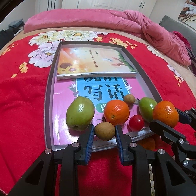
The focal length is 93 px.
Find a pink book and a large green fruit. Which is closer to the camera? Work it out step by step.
Pink book: at (62, 120), depth: about 13.8 cm
Large green fruit: at (80, 115), depth: about 11.6 cm
Compare the depths: 11.6 < 13.8
Closer to the camera: large green fruit
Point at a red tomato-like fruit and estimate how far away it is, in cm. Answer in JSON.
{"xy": [136, 123], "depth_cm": 14.4}
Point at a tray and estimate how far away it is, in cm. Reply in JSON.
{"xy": [48, 105], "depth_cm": 12.4}
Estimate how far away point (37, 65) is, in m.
0.177
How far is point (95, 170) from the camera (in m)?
0.114
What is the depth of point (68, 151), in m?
0.067
